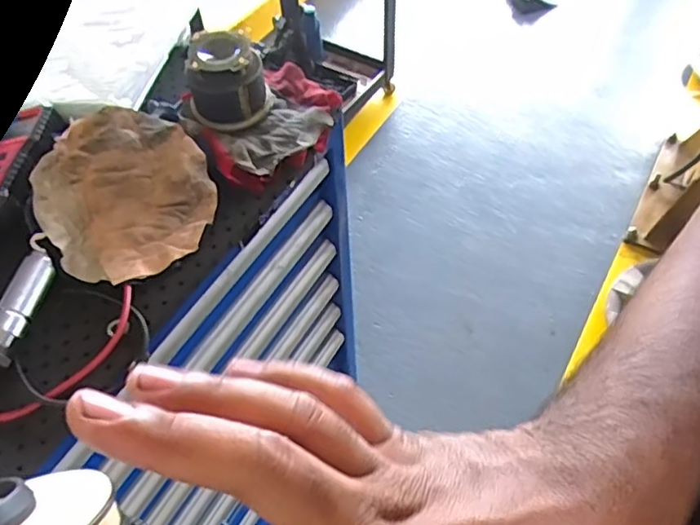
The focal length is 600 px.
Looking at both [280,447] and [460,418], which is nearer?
[280,447]

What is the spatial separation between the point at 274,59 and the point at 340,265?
1.584 meters

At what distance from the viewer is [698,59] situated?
7.489 ft

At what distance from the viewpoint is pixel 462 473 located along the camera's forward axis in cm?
19.8

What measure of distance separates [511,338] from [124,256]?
4.019 feet

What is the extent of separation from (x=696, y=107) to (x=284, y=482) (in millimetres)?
2598

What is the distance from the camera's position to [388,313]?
159.7 centimetres

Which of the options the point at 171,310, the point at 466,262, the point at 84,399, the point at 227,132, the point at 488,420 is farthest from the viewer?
the point at 466,262

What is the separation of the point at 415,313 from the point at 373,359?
0.180 meters

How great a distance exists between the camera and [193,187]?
0.559 meters

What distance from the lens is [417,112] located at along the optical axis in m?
2.116

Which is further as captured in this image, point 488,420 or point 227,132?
point 488,420

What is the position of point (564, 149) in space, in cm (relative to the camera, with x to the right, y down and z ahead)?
(69.6, -36.7, 195.9)

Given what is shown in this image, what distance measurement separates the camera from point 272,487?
0.168 meters

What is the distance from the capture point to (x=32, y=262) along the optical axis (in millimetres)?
505

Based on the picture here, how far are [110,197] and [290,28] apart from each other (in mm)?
1792

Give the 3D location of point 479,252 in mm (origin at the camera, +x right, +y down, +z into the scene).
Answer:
(370, -29, 1723)

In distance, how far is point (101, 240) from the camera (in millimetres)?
533

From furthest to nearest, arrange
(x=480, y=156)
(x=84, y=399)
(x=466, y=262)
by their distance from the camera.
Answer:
1. (x=480, y=156)
2. (x=466, y=262)
3. (x=84, y=399)

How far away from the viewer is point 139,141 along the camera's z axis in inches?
22.00

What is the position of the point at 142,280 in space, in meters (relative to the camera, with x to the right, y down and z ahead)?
(-0.178, 0.015, 0.515)

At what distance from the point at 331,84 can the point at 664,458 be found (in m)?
2.023

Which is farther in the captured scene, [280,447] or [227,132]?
[227,132]
